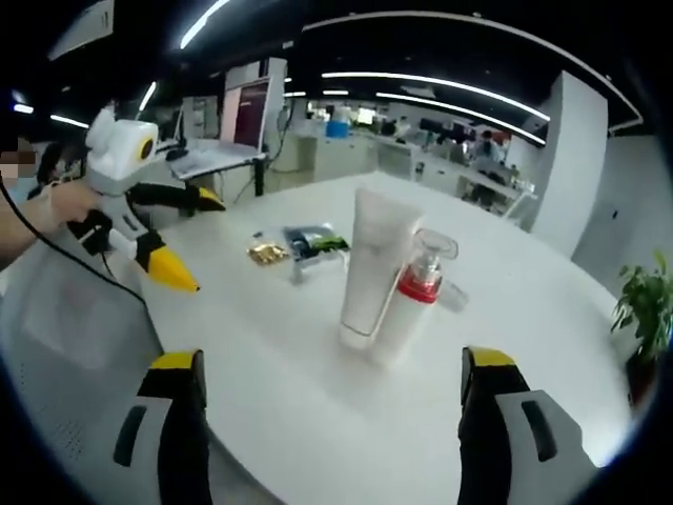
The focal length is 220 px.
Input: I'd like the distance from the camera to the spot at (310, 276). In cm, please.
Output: 37.2 centimetres
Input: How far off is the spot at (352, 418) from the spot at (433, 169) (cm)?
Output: 241.3 centimetres
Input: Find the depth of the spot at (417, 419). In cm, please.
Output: 18.0 centimetres
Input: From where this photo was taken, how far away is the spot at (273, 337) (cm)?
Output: 26.2 centimetres
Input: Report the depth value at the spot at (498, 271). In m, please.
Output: 0.446 metres
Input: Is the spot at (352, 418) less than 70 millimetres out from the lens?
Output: no
